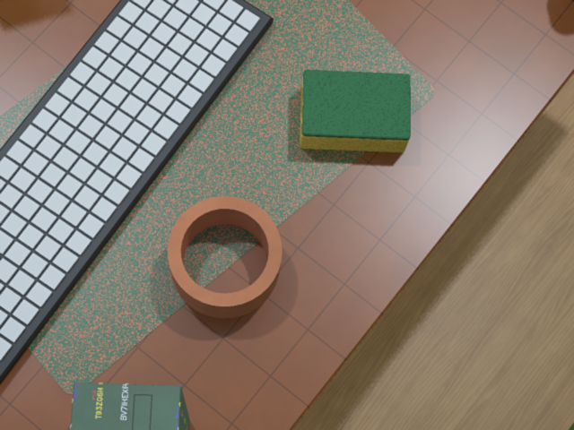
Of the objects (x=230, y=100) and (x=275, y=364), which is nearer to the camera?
(x=275, y=364)

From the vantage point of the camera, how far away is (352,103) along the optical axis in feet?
3.568

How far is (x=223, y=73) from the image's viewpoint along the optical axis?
1.117 m

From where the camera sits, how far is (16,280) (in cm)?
104.8

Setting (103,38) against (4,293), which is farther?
(103,38)

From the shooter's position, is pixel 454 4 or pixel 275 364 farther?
pixel 454 4

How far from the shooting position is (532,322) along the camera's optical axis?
1.765m

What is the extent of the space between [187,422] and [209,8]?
0.396m

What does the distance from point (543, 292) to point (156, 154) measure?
34.27 inches

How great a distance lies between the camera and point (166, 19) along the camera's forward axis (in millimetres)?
1128

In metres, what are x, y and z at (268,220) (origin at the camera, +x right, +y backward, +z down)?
(-0.016, -1.042, 0.005)

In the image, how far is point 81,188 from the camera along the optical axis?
3.538 ft

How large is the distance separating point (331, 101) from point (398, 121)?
2.50 inches

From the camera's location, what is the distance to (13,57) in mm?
1128

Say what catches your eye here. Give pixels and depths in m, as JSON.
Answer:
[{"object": "sponge", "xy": [355, 111], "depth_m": 1.085}]

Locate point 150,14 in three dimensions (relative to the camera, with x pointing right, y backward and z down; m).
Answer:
(-0.129, -1.132, -0.190)

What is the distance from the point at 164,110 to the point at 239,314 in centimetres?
20.2

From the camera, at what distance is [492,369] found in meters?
1.742
